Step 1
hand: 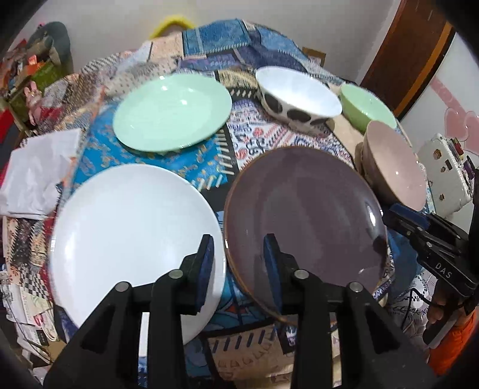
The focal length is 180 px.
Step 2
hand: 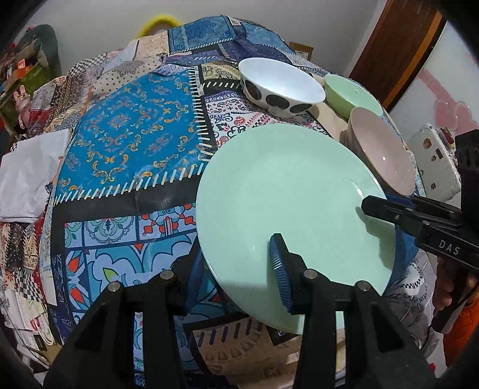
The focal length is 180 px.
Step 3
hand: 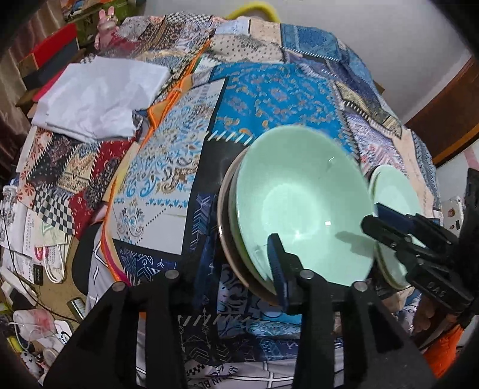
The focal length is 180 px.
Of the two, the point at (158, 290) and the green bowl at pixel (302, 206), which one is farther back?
I'd go with the green bowl at pixel (302, 206).

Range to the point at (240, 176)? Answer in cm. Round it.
I'd say 11 cm.

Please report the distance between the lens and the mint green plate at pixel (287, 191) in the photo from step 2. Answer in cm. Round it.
The depth is 15 cm.

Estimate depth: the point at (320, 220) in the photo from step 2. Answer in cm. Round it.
The camera is 14 cm from the point at (320, 220) in the photo from step 2.

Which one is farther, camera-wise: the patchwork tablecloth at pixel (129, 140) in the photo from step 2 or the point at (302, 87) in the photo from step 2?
The point at (302, 87) in the photo from step 2 is more distant.

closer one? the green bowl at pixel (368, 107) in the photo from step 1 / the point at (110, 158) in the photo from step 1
That's the point at (110, 158) in the photo from step 1.

